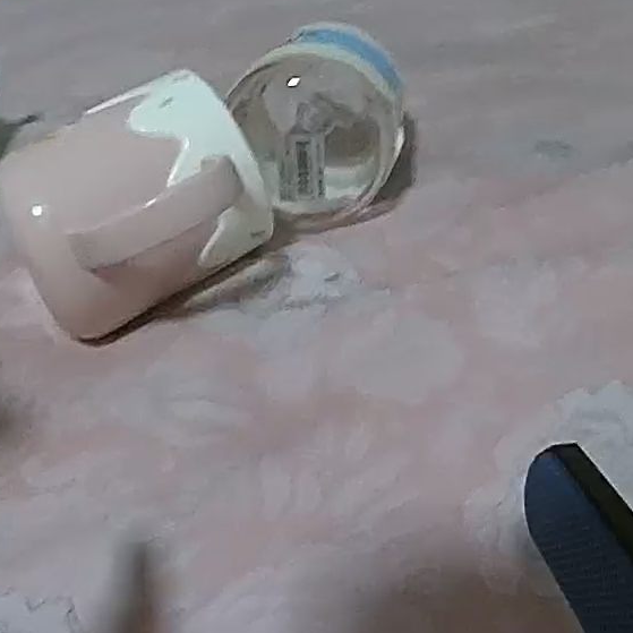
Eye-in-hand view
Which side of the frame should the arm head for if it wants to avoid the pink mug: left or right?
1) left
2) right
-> 2
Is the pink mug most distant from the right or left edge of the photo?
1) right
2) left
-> 1
